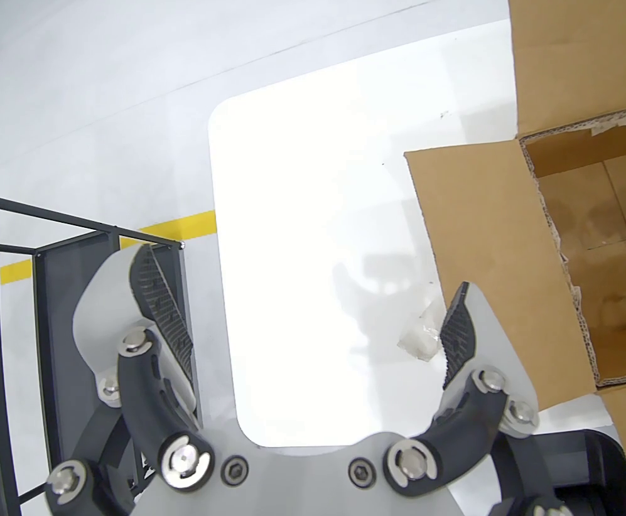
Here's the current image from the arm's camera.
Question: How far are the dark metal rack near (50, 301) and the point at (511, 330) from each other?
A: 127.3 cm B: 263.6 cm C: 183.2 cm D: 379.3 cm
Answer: A

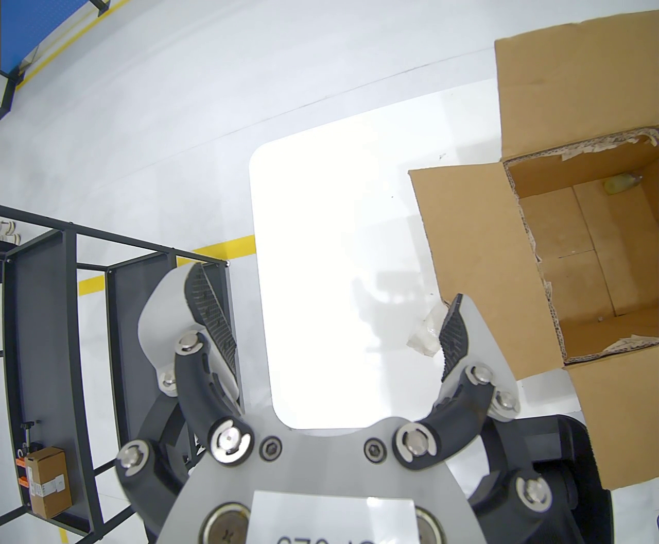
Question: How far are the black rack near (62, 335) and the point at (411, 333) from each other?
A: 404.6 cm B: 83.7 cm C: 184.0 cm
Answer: B

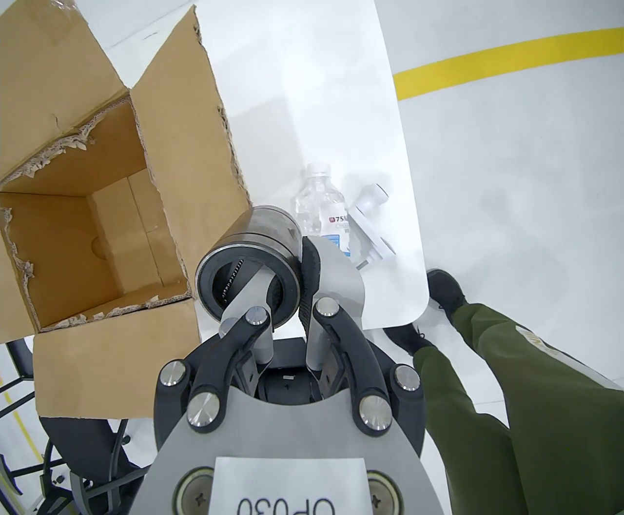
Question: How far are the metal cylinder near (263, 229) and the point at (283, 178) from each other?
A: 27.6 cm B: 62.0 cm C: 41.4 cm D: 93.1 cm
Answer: A

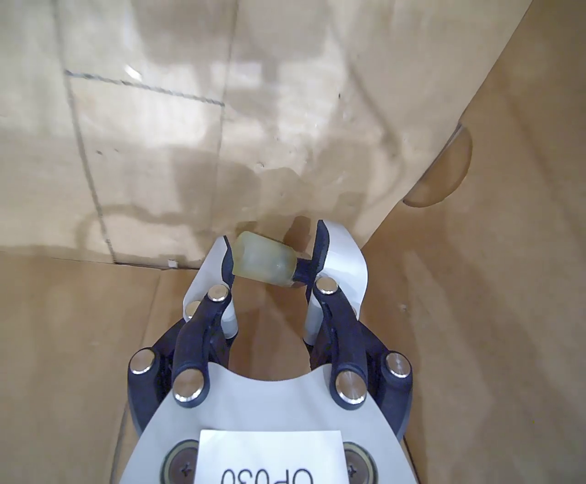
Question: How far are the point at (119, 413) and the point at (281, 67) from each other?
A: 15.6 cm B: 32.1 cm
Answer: A

